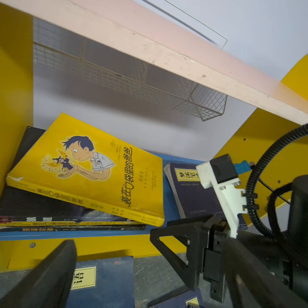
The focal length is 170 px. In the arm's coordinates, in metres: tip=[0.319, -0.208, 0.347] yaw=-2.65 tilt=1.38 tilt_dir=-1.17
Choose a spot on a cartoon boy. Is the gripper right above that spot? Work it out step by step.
Cartoon boy: at (87, 173)
Spot straight below the gripper: (90, 307)
Offset right in the image ≈ -0.040 m
Offset up in the image ≈ 0.143 m
Image right, in the arm's axes = (cos(yaw), sin(yaw)) = (cos(-2.65), sin(-2.65)) = (-0.882, -0.472)
Image up, in the arm's axes = (-sin(yaw), cos(yaw)) = (0.472, -0.882)
Move = offset right × image right + offset up × image up = -0.040 × (-0.882, -0.472) + 0.143 × (0.472, -0.882) = (0.103, -0.107) m
Goal = tip + move = (0.319, -0.208) + (0.103, -0.107) = (0.422, -0.315) m
Distance to move = √(0.103² + (-0.107)²) = 0.149 m
Lined up (within 0.02 m)? 0.149 ≥ 0.02, so no
